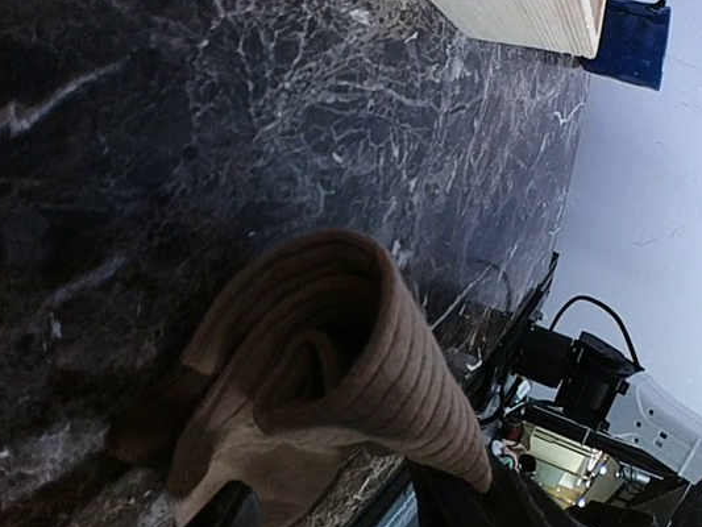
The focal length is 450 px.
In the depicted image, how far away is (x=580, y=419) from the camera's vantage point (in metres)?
0.416

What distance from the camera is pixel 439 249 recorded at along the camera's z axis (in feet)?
0.696

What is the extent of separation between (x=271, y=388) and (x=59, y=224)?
2.34 inches

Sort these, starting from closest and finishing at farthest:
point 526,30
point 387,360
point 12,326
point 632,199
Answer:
point 12,326
point 387,360
point 526,30
point 632,199

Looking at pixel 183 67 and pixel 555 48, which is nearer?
pixel 183 67

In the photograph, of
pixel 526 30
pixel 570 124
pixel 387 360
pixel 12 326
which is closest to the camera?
pixel 12 326

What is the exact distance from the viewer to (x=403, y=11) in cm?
12.5

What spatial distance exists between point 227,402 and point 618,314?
0.674 metres

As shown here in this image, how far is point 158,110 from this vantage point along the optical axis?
0.246 feet

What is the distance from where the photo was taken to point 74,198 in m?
0.067

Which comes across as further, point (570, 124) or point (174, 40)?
point (570, 124)

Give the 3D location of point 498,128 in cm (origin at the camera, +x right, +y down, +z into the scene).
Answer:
(8.0, -7.4, 23.0)

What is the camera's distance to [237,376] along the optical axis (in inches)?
3.98

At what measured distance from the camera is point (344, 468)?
8.08 inches

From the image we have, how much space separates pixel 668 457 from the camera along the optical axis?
327 mm

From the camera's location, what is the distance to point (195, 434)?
0.099 m

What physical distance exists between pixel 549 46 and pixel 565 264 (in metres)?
0.563

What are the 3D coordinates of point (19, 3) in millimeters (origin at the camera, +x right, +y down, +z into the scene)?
(-49, -38, 47)

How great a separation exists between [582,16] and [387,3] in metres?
0.057

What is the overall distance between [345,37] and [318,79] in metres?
0.015

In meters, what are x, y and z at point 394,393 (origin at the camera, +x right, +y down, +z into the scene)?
(0.009, 0.026, 0.089)

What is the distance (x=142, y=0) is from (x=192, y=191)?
0.130 feet

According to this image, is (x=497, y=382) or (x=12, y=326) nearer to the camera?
(x=12, y=326)
